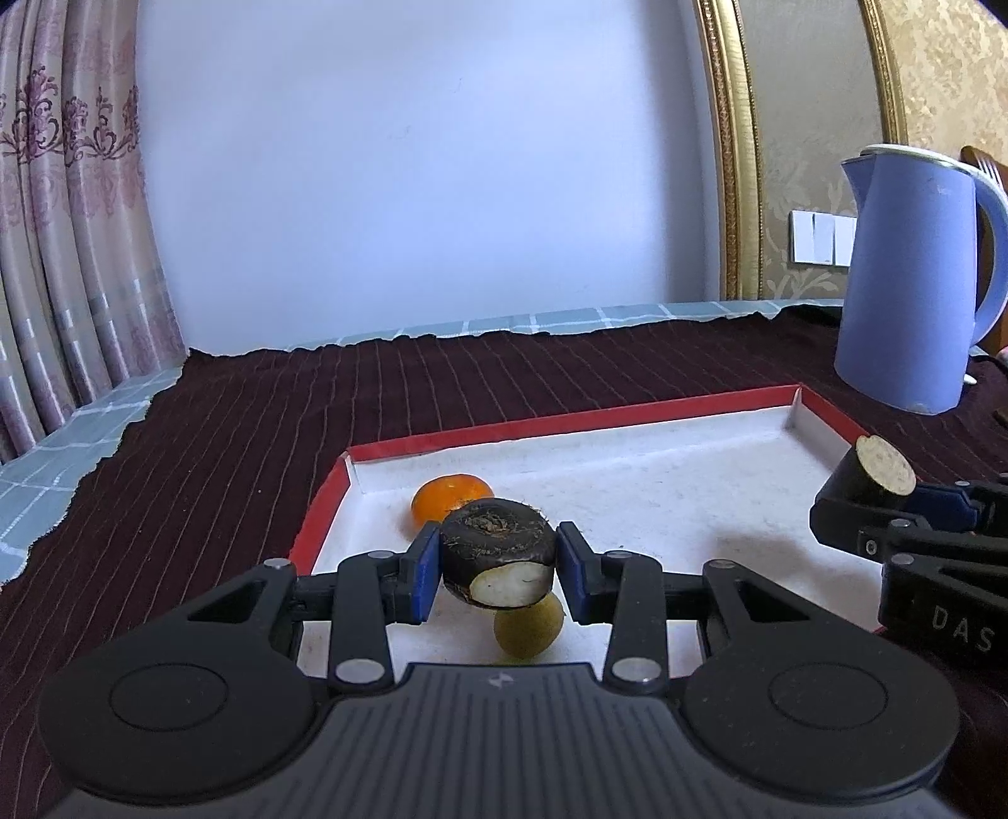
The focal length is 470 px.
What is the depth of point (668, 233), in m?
0.774
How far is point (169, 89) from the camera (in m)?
0.689
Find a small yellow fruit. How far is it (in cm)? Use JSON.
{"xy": [530, 629], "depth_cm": 16.9}
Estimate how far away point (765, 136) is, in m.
0.572
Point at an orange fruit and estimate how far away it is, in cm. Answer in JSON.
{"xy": [446, 493], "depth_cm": 23.3}
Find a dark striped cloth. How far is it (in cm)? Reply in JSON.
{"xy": [208, 487], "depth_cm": 31.7}
